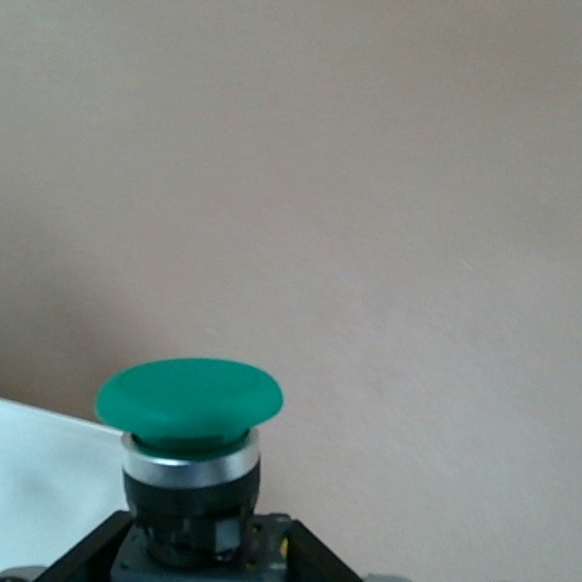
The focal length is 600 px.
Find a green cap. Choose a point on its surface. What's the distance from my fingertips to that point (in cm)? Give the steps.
Where the fingertips would meet: at (212, 539), depth ≈ 16.4 cm
Green cap: at (190, 398), depth ≈ 12.9 cm
Forward = object depth − fingertip depth = 12.9 − 16.4 = -3.5 cm
Right of the fingertips ≈ -0.3 cm
Down from the fingertips ≈ -4.3 cm
Total distance = √(forward² + right² + down²) = √((-3.5)² + (-0.3)² + (-4.3)²) = 5.6 cm
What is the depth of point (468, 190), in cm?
36.1
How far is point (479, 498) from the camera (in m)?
0.35
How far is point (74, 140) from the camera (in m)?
0.36
